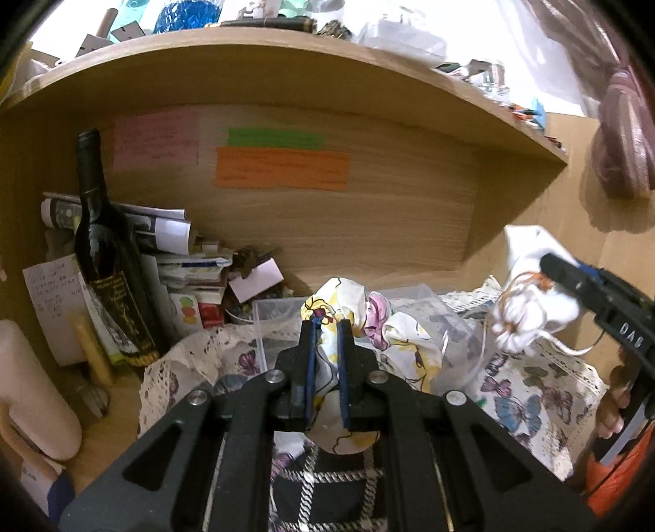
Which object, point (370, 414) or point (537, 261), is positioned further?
point (537, 261)

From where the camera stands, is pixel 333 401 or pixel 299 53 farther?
pixel 299 53

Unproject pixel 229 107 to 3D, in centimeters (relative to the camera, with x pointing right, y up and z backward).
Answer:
(-13.9, 22.3, -28.7)

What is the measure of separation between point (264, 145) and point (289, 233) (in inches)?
5.76

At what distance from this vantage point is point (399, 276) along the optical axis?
1.668ft

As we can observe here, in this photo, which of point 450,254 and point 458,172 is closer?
point 458,172

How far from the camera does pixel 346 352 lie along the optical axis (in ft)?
0.302

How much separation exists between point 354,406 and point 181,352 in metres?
0.227

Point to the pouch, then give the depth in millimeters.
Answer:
(528,303), 129 millimeters

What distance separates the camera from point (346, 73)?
16.3 cm

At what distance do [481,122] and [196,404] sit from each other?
352 millimetres

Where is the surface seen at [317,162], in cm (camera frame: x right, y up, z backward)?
(-1.4, 15.7, -36.4)

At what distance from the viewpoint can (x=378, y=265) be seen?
480 mm

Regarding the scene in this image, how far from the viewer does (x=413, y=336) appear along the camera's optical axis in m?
0.123

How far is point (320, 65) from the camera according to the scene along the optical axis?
149mm

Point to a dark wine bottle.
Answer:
[107,246]

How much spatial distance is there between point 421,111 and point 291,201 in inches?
9.13

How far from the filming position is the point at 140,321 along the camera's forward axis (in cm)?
19.5

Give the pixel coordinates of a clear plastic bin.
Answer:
(270, 327)

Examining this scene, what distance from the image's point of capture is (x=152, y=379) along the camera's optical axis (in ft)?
0.686
